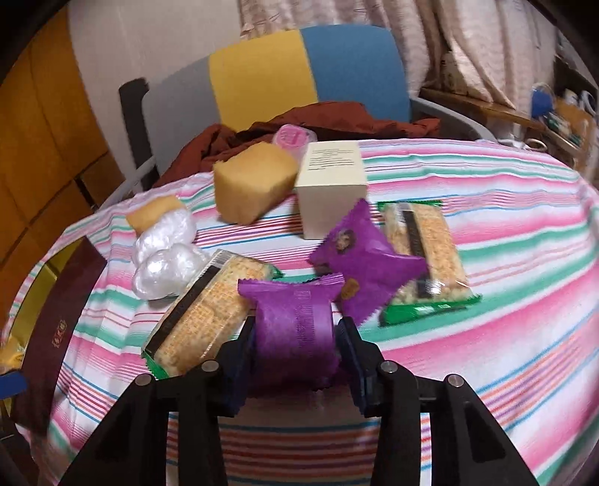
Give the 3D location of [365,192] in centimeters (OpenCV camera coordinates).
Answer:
(4.6, -4.8, 14.9)

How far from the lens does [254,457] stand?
3.24 inches

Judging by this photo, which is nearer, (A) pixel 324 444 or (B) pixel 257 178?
(A) pixel 324 444

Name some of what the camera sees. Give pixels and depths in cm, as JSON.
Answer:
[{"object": "purple snack packet", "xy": [295, 317], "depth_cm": 10.8}, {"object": "cream box", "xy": [333, 186], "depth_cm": 15.0}, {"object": "pink-lidded cup", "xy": [291, 136], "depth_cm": 21.6}]

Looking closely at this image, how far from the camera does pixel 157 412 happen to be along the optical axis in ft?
0.18

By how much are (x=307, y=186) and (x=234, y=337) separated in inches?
4.30

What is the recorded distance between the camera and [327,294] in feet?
0.38

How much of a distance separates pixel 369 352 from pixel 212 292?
0.332 feet

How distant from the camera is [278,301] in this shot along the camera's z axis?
11.2 cm

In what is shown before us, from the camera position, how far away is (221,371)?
7.5cm

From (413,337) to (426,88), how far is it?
4.154ft

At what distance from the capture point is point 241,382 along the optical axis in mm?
76

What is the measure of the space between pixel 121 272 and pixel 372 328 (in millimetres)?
263

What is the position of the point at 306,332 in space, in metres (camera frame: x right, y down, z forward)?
(0.004, 0.033, 0.104)

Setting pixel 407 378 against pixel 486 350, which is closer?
pixel 407 378

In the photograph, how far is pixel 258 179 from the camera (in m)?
0.18

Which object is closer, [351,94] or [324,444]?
[324,444]

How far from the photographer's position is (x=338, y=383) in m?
0.10
